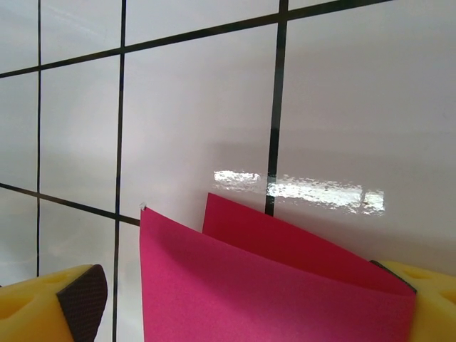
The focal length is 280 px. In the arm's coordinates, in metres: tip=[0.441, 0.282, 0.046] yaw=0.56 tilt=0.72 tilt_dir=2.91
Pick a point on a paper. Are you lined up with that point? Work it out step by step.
Paper: at (255, 278)
Going straight down, the gripper lands at: (243, 272)
Error right in the picture ≈ 0.005 m
Error up in the picture ≈ -0.002 m
Picture right, in the arm's axes = (cos(yaw), sin(yaw)) = (cos(0.56), sin(0.56)) = (0.847, 0.531)
Picture up, in the arm's axes = (-sin(yaw), cos(yaw)) = (-0.531, 0.847)
Move = error right × picture right + error up × picture up = 0.005 × (0.847, 0.531) + (-0.002) × (-0.531, 0.847) = (0.005, 0.001) m
Goal = tip + move = (0.441, 0.282) + (0.005, 0.001) = (0.446, 0.283) m
Length of the move = √(0.005² + 0.001²) = 0.005 m
Lined up (within 0.02 m)? 0.005 < 0.02, so yes
